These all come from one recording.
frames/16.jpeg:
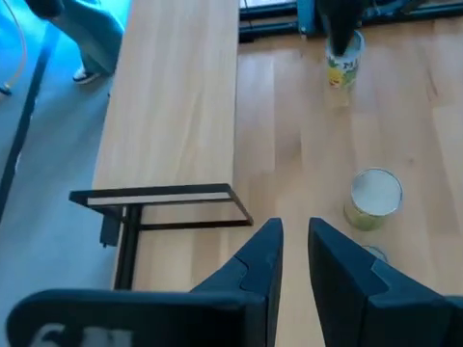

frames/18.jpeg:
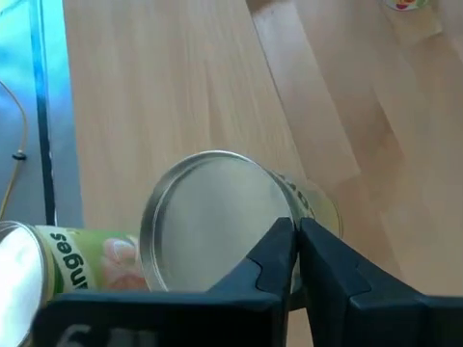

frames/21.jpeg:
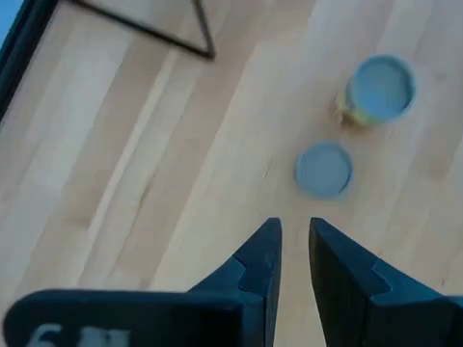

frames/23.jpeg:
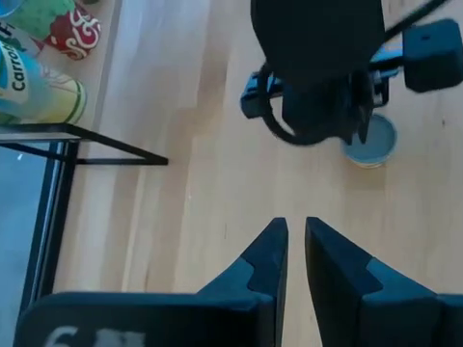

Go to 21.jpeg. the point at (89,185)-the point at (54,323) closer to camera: the point at (54,323)
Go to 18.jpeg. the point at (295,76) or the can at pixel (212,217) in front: the can at pixel (212,217)
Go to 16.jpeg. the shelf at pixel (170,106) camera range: 46.9 centimeters
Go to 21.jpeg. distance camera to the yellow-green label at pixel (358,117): 31.9 centimeters
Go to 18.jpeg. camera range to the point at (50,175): 183.0 centimeters
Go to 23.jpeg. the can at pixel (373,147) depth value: 35.2 centimeters
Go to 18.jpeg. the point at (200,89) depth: 26.7 centimeters
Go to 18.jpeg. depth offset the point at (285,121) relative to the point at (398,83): -10.9 centimeters
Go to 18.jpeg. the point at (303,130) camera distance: 37.3 centimeters
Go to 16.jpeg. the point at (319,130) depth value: 55.9 centimeters
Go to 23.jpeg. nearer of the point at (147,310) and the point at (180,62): the point at (147,310)
